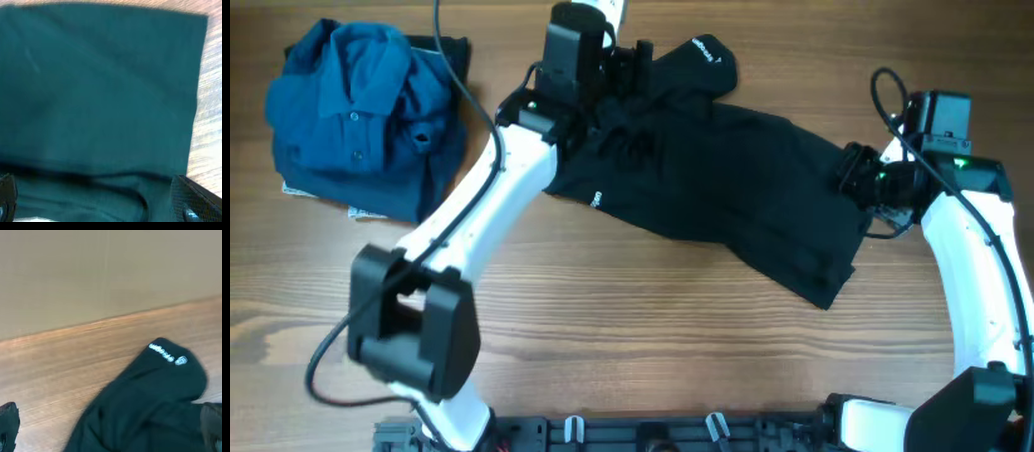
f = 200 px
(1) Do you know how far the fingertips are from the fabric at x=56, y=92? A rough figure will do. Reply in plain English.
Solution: Distance from the claw tips to the fabric at x=56, y=92 is estimated at 158 mm.
